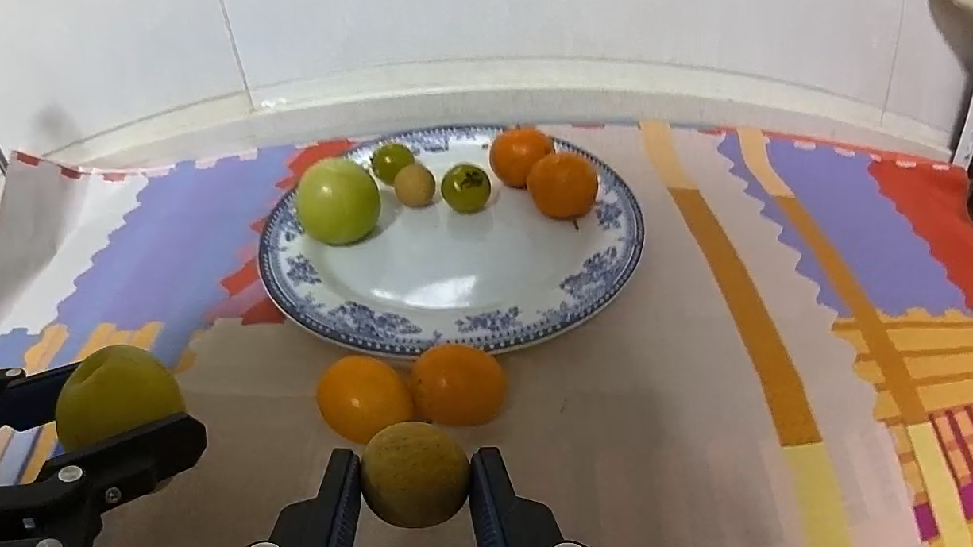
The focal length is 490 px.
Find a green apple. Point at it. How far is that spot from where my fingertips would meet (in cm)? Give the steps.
Where the fingertips would meet: at (418, 465), depth ~ 12.9 cm
Green apple: at (338, 202), depth ~ 25.7 cm
Forward = object depth - fingertip depth = 25.7 - 12.9 = 12.8 cm
Right of the fingertips ~ -4.2 cm
Down from the fingertips ~ -10.6 cm
Distance = sqrt(forward**2 + right**2 + down**2) = sqrt(12.8**2 + (-4.2)**2 + (-10.6)**2) = 17.1 cm
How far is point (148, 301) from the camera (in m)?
0.28
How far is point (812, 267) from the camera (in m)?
0.22
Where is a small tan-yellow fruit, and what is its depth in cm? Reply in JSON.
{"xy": [416, 473], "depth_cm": 11.0}
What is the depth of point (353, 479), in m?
0.11
